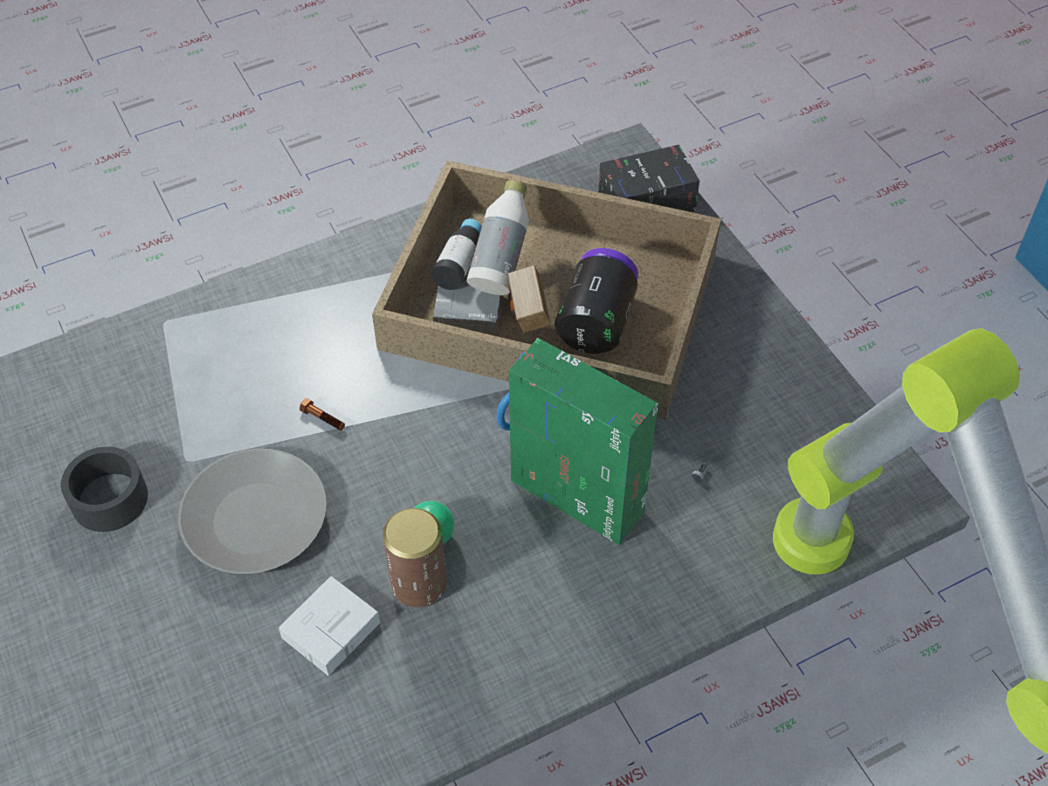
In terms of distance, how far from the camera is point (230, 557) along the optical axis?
1647 millimetres

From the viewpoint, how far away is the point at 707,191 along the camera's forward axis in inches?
116.92

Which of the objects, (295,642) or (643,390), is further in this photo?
(643,390)

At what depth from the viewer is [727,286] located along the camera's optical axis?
1.92 metres

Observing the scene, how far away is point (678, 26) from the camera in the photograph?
3.31 meters

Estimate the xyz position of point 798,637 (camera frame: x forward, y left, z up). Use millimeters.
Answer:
(2331, -467, -417)

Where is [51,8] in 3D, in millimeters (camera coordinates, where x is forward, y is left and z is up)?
(3358, 1156, 942)

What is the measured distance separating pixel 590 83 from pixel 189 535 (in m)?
1.86

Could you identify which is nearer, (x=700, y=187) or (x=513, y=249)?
(x=513, y=249)

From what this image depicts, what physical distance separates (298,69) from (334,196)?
433mm

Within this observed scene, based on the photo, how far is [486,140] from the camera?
3070 mm

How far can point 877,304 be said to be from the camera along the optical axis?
2.78m

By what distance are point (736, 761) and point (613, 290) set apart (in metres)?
0.86

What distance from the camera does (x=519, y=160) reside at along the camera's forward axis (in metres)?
3.03

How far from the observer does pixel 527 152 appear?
9.992 feet

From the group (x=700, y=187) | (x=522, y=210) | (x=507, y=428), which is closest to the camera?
(x=507, y=428)

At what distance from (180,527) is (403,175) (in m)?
1.50
